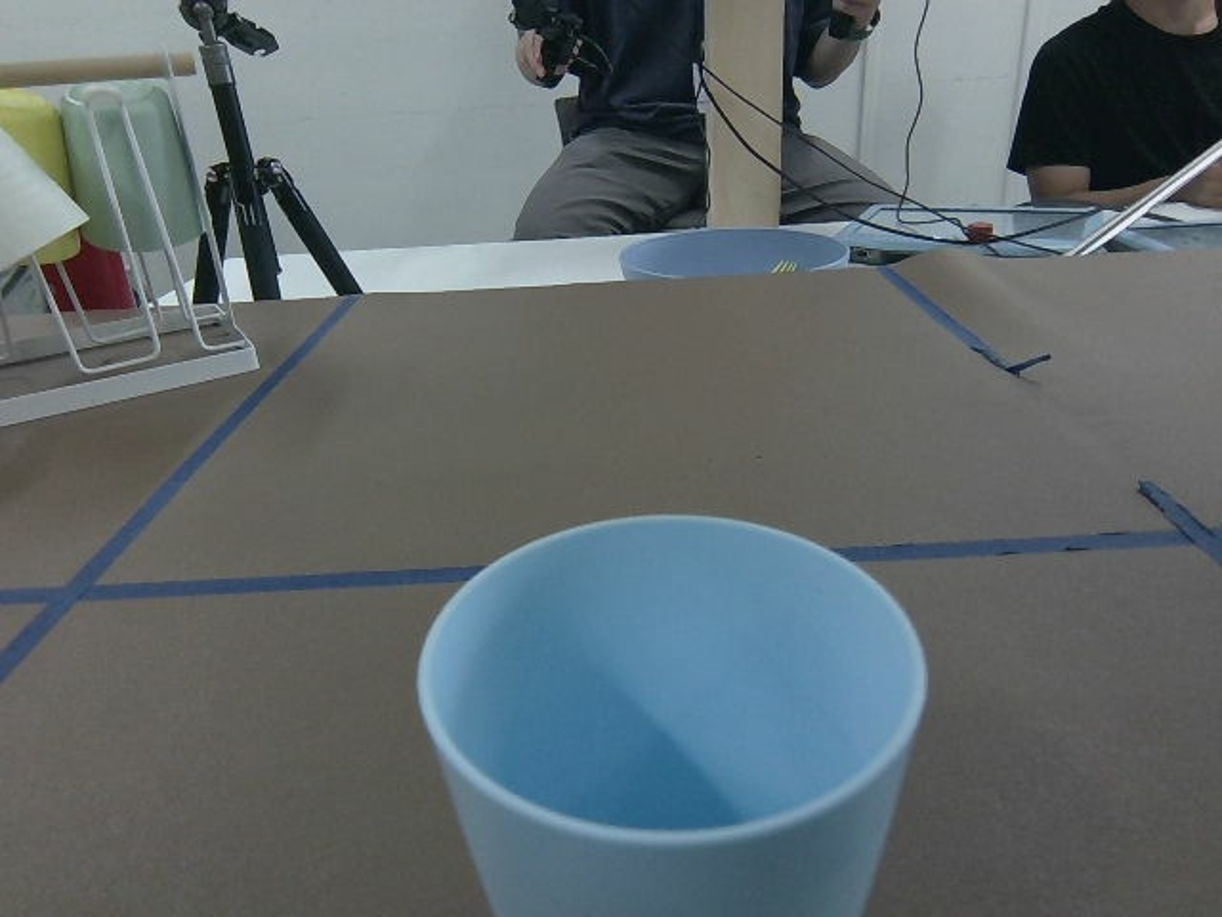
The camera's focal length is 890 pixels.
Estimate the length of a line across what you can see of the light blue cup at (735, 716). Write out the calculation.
Physical size ≈ 7.3 cm
Edges: (424, 716), (919, 716)
Apparent size = 919 - 424 = 495 px
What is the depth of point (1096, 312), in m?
0.549
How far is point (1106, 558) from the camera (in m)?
0.307
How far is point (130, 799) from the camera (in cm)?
23.3
